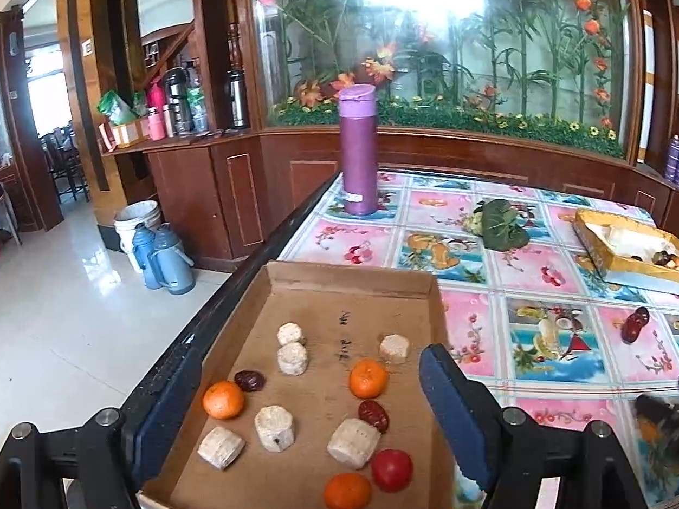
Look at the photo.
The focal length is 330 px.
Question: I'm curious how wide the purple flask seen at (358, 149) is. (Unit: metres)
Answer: 0.059

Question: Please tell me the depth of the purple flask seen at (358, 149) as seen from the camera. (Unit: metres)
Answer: 0.530

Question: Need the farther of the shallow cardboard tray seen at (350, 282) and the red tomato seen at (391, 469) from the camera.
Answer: shallow cardboard tray

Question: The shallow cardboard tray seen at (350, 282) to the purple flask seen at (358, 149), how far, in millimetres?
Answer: 249

